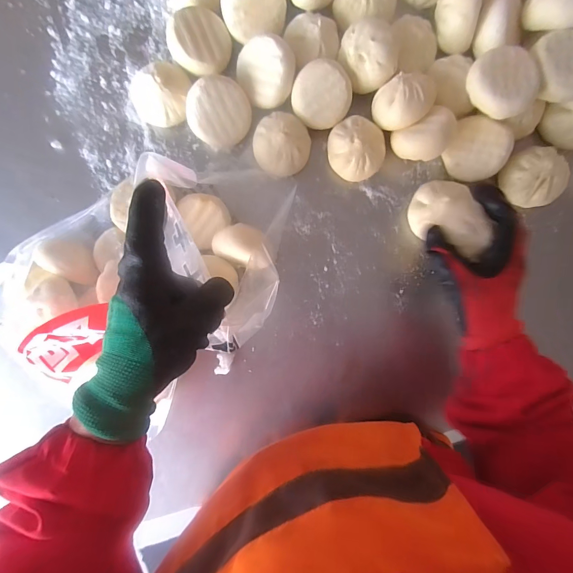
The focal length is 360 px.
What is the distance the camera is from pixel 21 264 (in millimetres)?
469

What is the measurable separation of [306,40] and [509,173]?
298mm

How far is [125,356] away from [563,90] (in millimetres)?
509

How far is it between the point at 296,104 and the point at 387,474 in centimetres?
41.2

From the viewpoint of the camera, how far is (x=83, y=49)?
0.491m

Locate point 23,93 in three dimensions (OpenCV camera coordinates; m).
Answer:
(-0.348, -0.255, 0.490)

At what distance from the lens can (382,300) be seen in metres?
0.491

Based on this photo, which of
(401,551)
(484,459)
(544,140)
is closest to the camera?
(401,551)

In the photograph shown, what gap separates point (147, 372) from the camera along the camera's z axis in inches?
9.73

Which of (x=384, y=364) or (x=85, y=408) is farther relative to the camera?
(x=384, y=364)

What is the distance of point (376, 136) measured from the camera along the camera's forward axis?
45.3cm

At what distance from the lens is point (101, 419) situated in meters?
0.241

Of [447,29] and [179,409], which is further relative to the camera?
[179,409]

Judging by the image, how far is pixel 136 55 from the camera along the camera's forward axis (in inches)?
19.28

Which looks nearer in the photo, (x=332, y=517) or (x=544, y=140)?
(x=332, y=517)

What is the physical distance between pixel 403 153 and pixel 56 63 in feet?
1.538

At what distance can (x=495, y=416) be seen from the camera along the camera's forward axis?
31.7 cm

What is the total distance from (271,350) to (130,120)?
0.363 meters

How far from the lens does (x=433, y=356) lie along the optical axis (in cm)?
47.4

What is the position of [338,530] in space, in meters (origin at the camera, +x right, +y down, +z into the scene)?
(0.029, 0.136, 0.199)

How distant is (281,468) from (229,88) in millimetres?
413

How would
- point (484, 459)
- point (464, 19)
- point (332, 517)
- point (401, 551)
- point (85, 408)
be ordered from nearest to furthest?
point (401, 551) < point (332, 517) < point (85, 408) < point (484, 459) < point (464, 19)

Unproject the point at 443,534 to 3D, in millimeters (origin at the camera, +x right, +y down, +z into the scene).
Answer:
(85, 134, 191)
